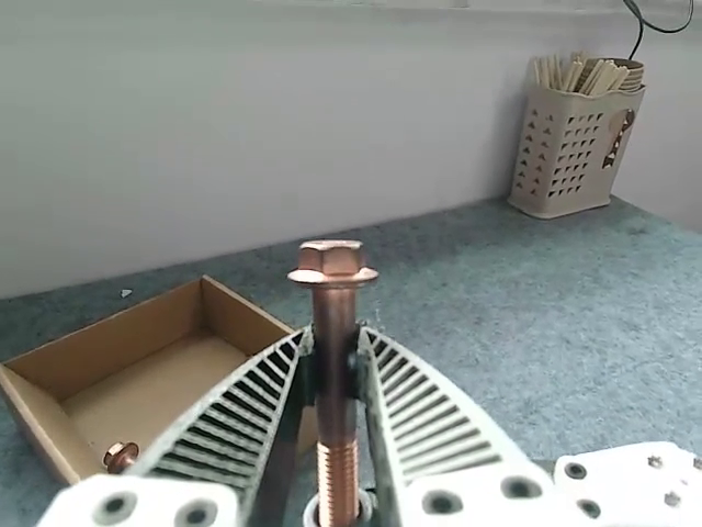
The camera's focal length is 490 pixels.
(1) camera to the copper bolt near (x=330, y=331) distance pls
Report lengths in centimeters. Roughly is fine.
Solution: 12 cm.
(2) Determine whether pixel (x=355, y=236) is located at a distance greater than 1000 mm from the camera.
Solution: No.
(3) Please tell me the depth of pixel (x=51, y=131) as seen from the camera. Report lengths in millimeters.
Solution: 398 mm.
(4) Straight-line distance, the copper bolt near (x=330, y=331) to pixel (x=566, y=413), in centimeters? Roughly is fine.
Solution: 31 cm.
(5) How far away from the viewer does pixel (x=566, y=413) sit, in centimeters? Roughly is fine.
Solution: 36 cm.
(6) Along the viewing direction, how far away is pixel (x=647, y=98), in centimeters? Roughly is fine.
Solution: 72 cm.
